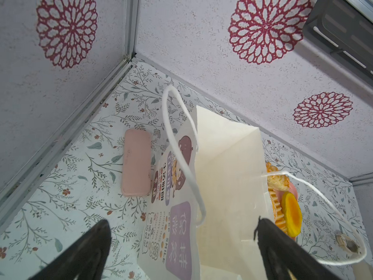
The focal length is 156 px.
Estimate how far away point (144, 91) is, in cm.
53.8
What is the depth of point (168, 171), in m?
0.31
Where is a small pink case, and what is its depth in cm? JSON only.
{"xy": [136, 162], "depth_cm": 39.6}
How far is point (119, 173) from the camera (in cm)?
40.0
